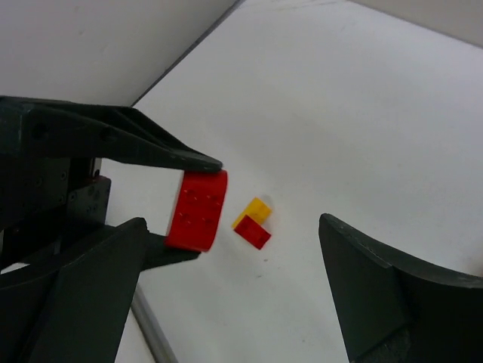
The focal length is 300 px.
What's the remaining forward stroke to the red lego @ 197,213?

Approximately 3 cm

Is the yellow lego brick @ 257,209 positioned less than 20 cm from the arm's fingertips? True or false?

False

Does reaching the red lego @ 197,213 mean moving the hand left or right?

Left

